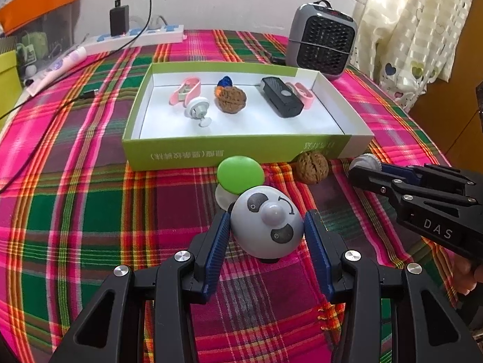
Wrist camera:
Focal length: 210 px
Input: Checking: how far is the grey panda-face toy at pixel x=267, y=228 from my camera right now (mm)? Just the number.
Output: 111
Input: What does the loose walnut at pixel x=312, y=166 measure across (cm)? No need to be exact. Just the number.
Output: 3
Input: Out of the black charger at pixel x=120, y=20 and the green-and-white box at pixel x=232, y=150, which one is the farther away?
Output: black charger
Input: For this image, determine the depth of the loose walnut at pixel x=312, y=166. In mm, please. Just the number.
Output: 181
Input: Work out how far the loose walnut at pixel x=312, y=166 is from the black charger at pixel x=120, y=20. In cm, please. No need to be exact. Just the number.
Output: 47
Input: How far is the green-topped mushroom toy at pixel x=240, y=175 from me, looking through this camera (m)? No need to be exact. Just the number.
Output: 0.15
